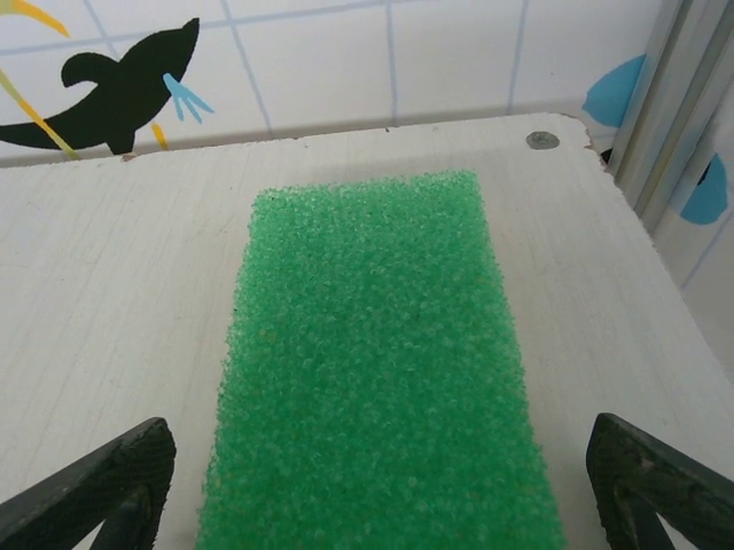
up/down move to align with the green sponge near [380, 366] (tool frame): up: 1.2cm
the green sponge near [380, 366] depth estimate: 9.8cm
